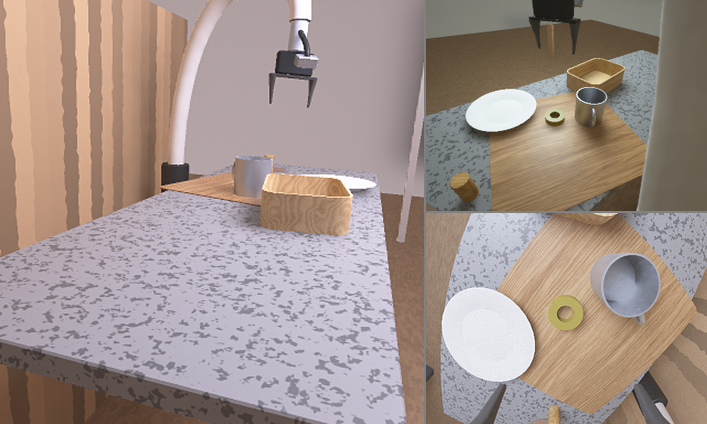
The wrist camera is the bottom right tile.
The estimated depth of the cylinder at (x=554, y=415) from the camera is 0.380 m.
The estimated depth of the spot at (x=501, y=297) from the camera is 0.288 m.
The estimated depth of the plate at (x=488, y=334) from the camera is 0.328 m.
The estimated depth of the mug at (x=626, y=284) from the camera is 0.300 m.
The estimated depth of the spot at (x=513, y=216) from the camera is 0.257 m.
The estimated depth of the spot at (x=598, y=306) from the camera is 0.318 m.
